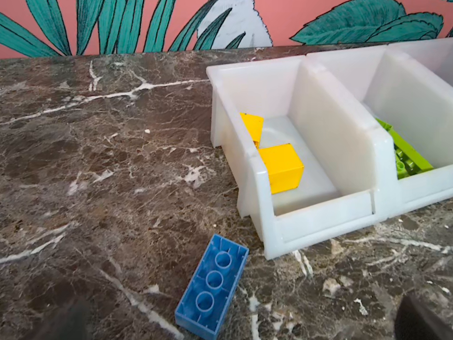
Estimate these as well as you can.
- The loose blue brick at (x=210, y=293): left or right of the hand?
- Left
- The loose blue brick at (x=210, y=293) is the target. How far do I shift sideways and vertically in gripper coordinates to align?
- Left 18 mm; down 116 mm
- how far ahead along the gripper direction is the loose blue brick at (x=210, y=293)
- About 98 mm
